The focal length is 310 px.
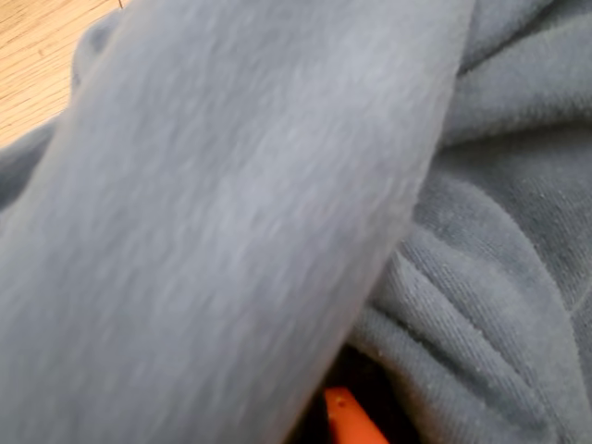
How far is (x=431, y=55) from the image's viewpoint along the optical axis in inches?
2.77

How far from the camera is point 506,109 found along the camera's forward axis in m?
0.075

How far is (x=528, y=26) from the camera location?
77 millimetres

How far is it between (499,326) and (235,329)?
57 millimetres

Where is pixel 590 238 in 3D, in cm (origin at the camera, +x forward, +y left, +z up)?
(7.8, -8.2, -0.4)

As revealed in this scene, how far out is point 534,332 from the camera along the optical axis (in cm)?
6.9

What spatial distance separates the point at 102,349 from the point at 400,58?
7.9cm

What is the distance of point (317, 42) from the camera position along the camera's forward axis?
0.065 metres

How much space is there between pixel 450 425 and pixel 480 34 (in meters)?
0.090

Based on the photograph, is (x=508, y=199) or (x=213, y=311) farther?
(x=508, y=199)

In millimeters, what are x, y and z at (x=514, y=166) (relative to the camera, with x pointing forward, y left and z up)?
(81, -63, 14)

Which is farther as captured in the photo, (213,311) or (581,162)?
(581,162)

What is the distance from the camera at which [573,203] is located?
7.9cm

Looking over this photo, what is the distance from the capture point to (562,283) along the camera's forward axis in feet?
0.267

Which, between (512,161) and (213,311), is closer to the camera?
(213,311)

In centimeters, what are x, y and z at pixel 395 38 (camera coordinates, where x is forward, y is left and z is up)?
(6.8, -2.7, 4.0)

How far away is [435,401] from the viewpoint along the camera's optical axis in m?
0.067

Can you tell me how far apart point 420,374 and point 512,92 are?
7.0 centimetres

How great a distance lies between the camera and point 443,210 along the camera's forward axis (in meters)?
0.078

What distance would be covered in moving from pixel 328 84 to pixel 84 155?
4.8cm

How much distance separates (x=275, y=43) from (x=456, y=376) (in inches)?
3.12
